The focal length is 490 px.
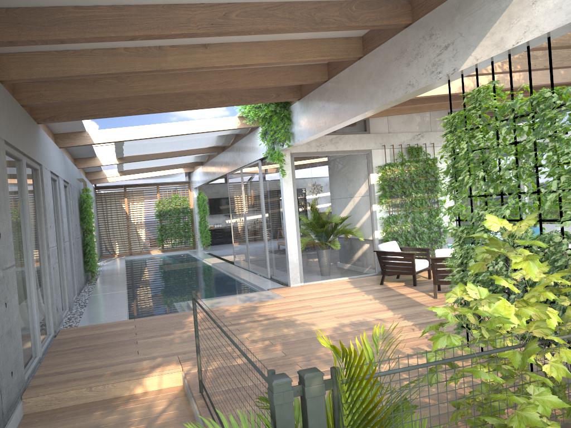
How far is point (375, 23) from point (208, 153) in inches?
453

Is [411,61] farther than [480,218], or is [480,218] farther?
[411,61]

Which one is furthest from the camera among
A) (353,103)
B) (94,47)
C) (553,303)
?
(353,103)

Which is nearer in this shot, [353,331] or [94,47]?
[94,47]

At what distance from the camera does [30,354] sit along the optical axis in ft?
18.5

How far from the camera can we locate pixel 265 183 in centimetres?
1124

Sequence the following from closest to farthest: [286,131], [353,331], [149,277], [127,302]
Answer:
[353,331] → [286,131] → [127,302] → [149,277]

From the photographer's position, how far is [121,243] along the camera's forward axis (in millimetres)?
21681

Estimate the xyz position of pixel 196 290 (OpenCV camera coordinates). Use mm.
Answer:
(-1945, 1677, 10816)

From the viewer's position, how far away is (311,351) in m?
5.38

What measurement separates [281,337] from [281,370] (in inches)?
47.8

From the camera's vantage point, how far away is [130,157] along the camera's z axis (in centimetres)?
1413

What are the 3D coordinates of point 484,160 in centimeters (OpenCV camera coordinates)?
(176, -48, 437)

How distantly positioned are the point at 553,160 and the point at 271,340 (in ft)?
12.0

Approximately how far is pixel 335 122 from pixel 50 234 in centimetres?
456

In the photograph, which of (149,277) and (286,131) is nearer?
(286,131)

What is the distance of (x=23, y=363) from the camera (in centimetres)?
491

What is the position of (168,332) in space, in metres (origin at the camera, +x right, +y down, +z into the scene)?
(-1.60, 1.62, 6.76)

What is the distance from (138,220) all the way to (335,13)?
62.4 feet

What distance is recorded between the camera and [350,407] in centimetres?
229

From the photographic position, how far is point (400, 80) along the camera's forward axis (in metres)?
5.49

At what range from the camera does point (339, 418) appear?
6.69 feet

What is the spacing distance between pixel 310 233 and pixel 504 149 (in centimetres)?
600
